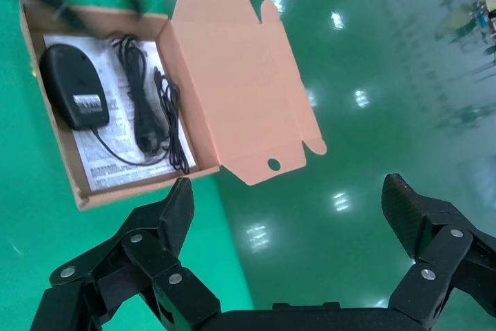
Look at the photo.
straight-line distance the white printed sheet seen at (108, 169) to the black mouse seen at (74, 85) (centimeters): 11
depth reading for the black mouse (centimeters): 37
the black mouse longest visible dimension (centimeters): 11
